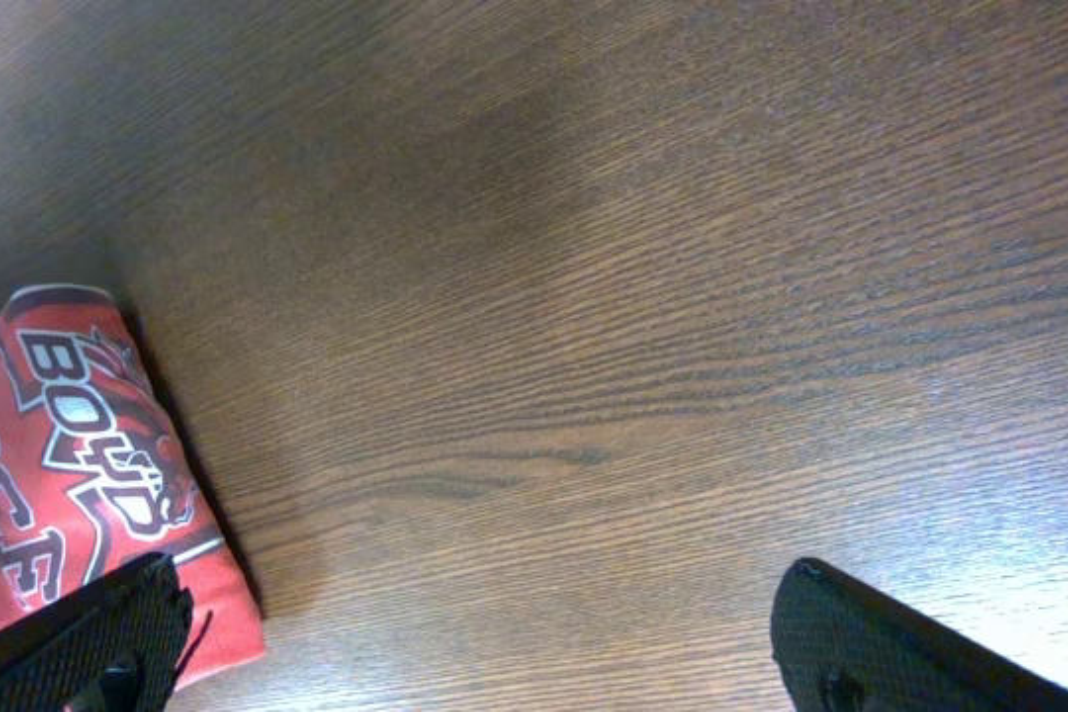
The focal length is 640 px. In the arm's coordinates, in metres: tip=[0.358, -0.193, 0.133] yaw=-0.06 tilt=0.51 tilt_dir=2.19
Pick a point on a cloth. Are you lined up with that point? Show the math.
Cloth: pixel (20, 416)
Going straight down, the gripper lands at: (614, 438)
Offset right in the picture ≈ -0.249 m
Offset up in the picture ≈ 0.001 m
Picture right, in the arm's axes = (cos(yaw), sin(yaw)) = (cos(-0.06), sin(-0.06)) = (0.998, -0.060)
Picture up, in the arm's axes = (-sin(yaw), cos(yaw)) = (0.060, 0.998)
Move = offset right × picture right + offset up × picture up = -0.249 × (0.998, -0.060) + 0.001 × (0.060, 0.998) = (-0.248, 0.016) m
Goal = tip + move = (0.358, -0.193) + (-0.248, 0.016) = (0.110, -0.177) m
Length of the move = √((-0.248)² + 0.016²) = 0.249 m
Lined up (within 0.02 m)? 0.249 ≥ 0.02, so no
